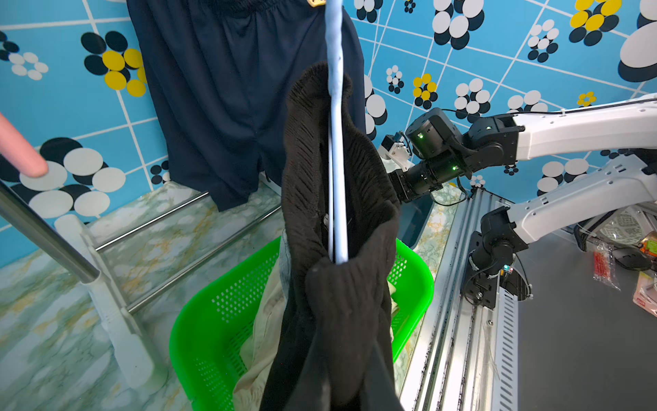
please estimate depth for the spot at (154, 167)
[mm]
~604 mm
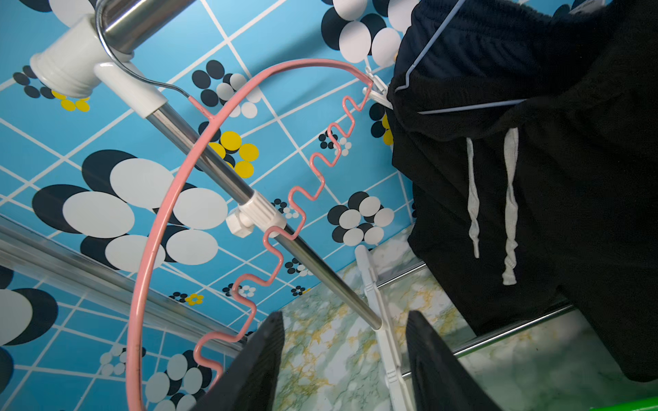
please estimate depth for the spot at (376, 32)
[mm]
~381 mm
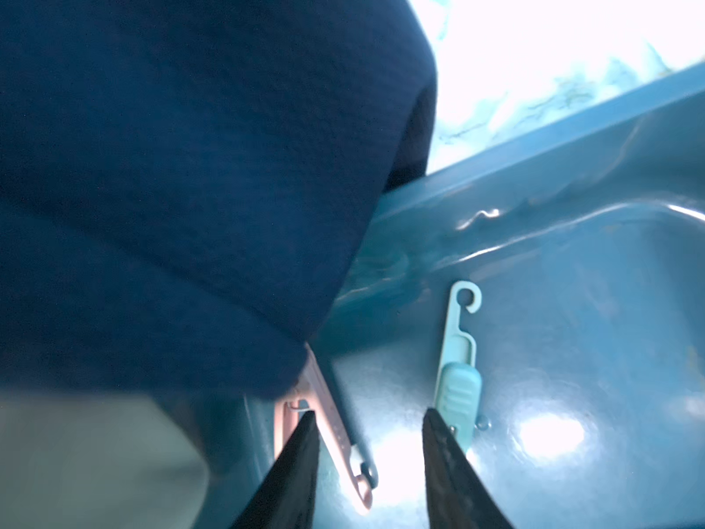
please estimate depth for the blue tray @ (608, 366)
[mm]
~113 mm
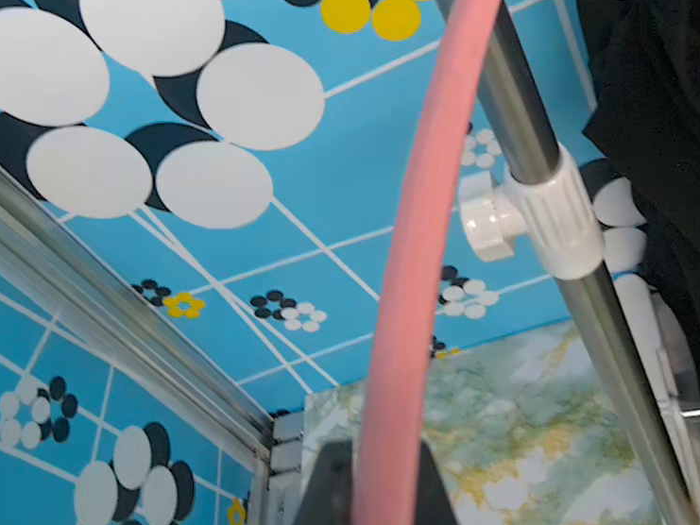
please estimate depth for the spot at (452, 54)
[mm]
~88 mm
